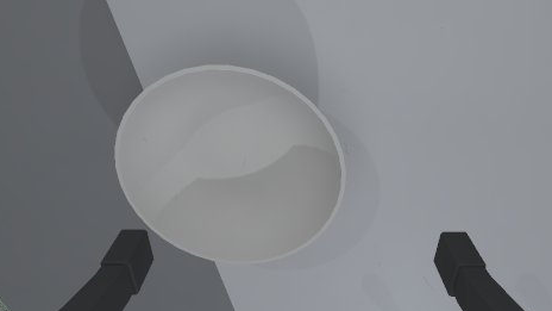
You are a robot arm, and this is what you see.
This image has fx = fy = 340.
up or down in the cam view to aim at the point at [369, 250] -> Down, in the image.
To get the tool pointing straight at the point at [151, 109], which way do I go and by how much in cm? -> 9.8 centimetres to the left and 0.4 centimetres up should do it.
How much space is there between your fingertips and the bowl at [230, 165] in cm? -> Something like 15.0 centimetres.
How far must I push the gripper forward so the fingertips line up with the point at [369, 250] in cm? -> 12.4 centimetres ahead.
